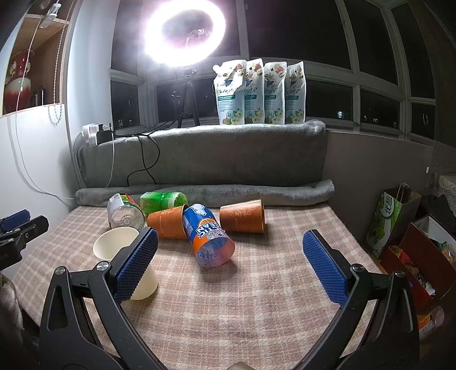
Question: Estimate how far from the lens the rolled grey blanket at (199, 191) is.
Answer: about 44.9 centimetres

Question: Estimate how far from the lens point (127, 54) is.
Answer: about 80.3 centimetres

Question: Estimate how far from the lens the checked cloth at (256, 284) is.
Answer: about 22.5 centimetres

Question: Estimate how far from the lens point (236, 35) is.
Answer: about 91.1 centimetres

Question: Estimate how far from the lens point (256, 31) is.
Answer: about 90.6 centimetres

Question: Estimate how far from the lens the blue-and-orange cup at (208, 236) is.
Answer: about 25.3 centimetres

